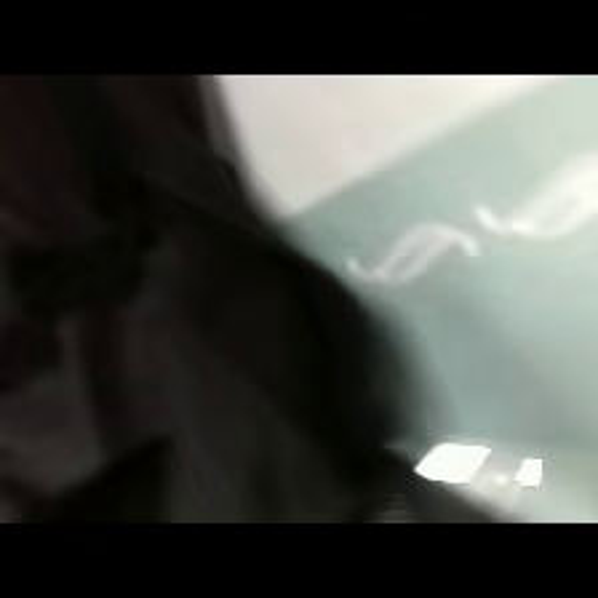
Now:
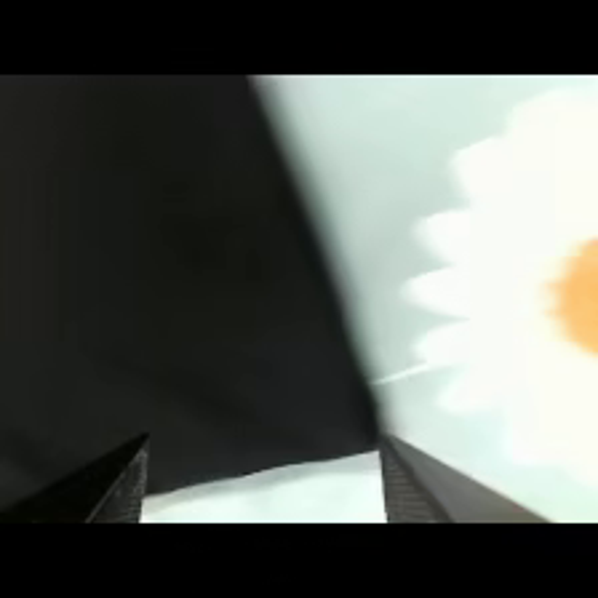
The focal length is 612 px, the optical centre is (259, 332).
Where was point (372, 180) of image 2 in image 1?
out of view
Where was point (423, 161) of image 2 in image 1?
out of view
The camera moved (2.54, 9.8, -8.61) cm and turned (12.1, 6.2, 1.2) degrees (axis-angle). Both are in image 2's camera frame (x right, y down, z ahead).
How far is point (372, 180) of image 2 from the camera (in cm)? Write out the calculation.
Match in image 1: out of view, so can't triangulate
Depth ≈ 21.2 cm
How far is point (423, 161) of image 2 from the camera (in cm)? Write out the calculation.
Match in image 1: out of view, so can't triangulate
Depth ≈ 20.1 cm
